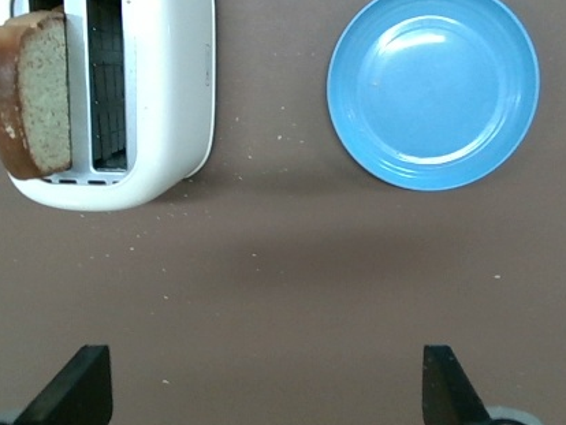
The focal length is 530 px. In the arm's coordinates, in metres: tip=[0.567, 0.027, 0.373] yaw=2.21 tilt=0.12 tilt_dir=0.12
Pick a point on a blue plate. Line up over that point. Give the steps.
Blue plate: at (432, 71)
Spot straight below the gripper: (314, 146)
Offset right in the image ≈ 0.117 m
Offset up in the image ≈ 0.074 m
Image right, in the arm's axes = (cos(yaw), sin(yaw)) = (cos(2.21), sin(2.21)) = (-0.597, 0.803)
Image up, in the arm's axes = (-sin(yaw), cos(yaw)) = (-0.803, -0.597)
Move = offset right * image right + offset up * image up = 0.117 * (-0.597, 0.803) + 0.074 * (-0.803, -0.597) = (-0.129, 0.050) m
Goal = tip + move = (0.567, 0.027) + (-0.129, 0.050) = (0.438, 0.077) m
Length of the move = sqrt((-0.129)^2 + 0.050^2) = 0.138 m
Lined up before the move (within 0.02 m)? 0.138 >= 0.02, so no
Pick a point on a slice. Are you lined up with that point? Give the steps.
Slice: at (26, 48)
Spot straight below the gripper: (314, 146)
Offset right in the image ≈ -0.165 m
Offset up in the image ≈ 0.100 m
Image right, in the arm's axes = (cos(yaw), sin(yaw)) = (cos(2.21), sin(2.21)) = (-0.597, 0.803)
Image up, in the arm's axes = (-sin(yaw), cos(yaw)) = (-0.803, -0.597)
Move = offset right * image right + offset up * image up = -0.165 * (-0.597, 0.803) + 0.100 * (-0.803, -0.597) = (0.018, -0.192) m
Goal = tip + move = (0.567, 0.027) + (0.018, -0.192) = (0.585, -0.165) m
Length of the move = sqrt(0.018^2 + (-0.192)^2) = 0.193 m
Lined up (within 0.02 m)? 0.193 >= 0.02, so no
